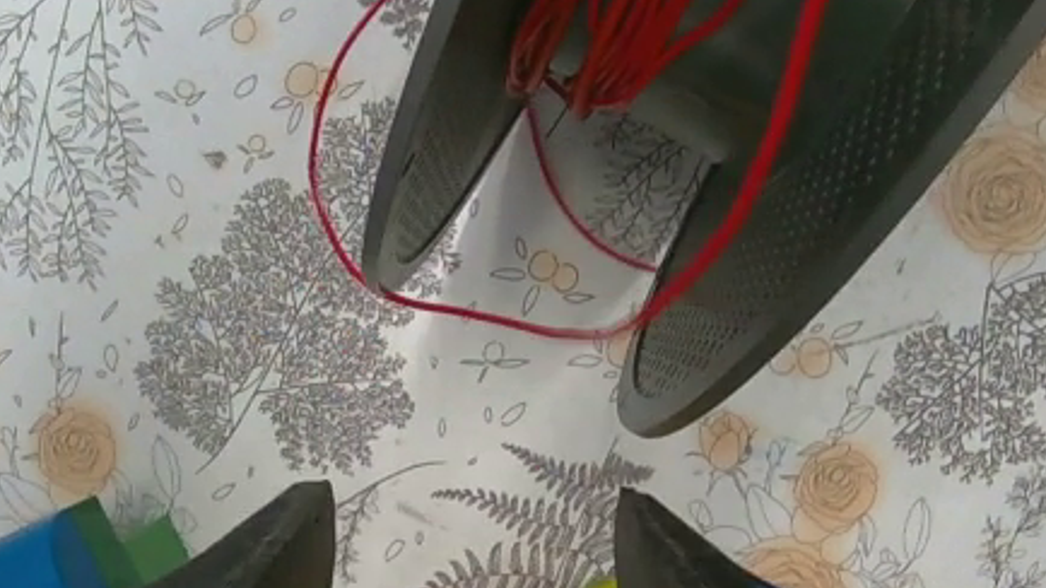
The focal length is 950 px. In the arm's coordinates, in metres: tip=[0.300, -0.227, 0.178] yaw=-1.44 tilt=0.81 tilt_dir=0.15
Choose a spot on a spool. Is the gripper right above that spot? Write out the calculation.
Spool: at (943, 13)
Spot straight below the gripper: (491, 421)
Gap right in the picture: about 0.071 m
Gap up in the picture: about 0.076 m
Picture right, in the arm's axes = (cos(yaw), sin(yaw)) = (cos(-1.44), sin(-1.44)) = (0.130, -0.991)
Picture up, in the arm's axes = (-sin(yaw), cos(yaw)) = (0.991, 0.130)
Move = gap right * picture right + gap up * picture up = 0.071 * (0.130, -0.991) + 0.076 * (0.991, 0.130) = (0.085, -0.060) m
Target = tip + move = (0.300, -0.227) + (0.085, -0.060) = (0.385, -0.287) m
Distance to move = sqrt(0.085^2 + (-0.060)^2) = 0.104 m
Lined up (within 0.02 m)? 0.104 >= 0.02, so no
